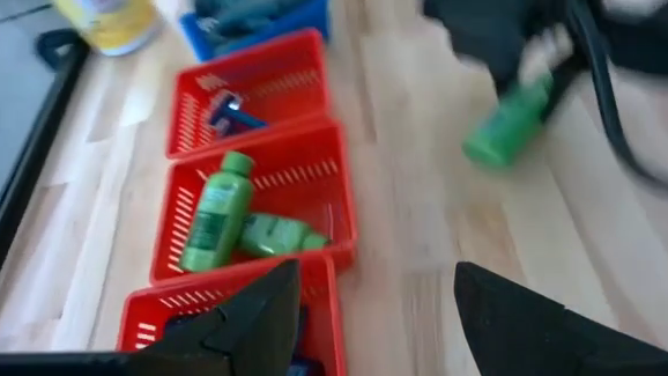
The sideways correction needed to align the end effector with the dark razor at 228,111 is 0.13 m left.
From the viewpoint of this photo, the dark razor at 228,111 is 0.39 m away.
To be aimed dead at the dark razor at 228,111, I should move in my camera view up.
